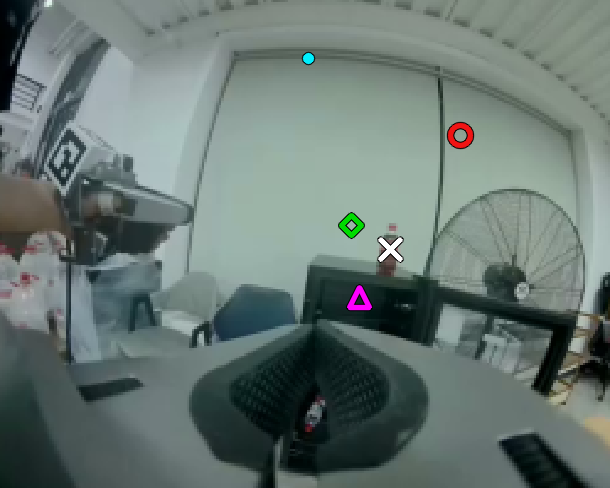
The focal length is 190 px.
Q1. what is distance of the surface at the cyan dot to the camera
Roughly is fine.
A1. The camera is 1167 millimetres from the surface at the cyan dot.

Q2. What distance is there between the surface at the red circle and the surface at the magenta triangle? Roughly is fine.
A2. About 1407 millimetres.

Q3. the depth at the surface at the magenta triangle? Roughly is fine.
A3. 649 millimetres from the camera.

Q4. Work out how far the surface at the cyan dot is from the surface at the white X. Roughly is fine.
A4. I'd say 1612 millimetres.

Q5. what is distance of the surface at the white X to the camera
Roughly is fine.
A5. Roughly 588 millimetres.

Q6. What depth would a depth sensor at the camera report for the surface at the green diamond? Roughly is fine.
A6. Depth: 1212 millimetres.

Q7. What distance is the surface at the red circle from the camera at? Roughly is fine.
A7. Somewhere near 1052 millimetres.

